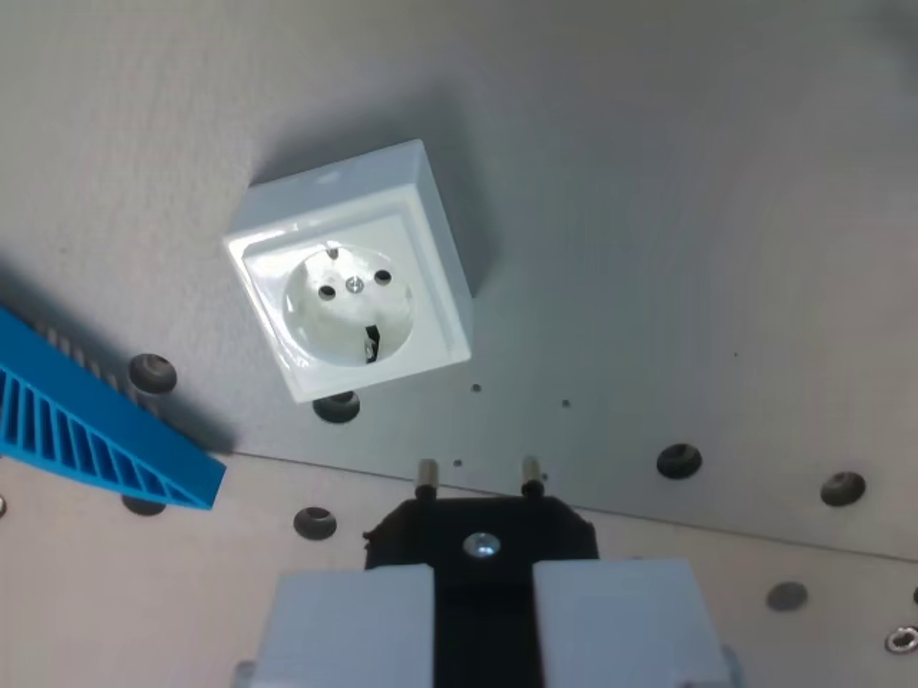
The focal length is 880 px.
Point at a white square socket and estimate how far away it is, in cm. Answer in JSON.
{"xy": [342, 250], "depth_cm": 26.9}
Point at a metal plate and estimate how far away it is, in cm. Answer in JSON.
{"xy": [677, 179], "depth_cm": 29.9}
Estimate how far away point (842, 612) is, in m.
0.398
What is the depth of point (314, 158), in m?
0.296
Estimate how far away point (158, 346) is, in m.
0.331
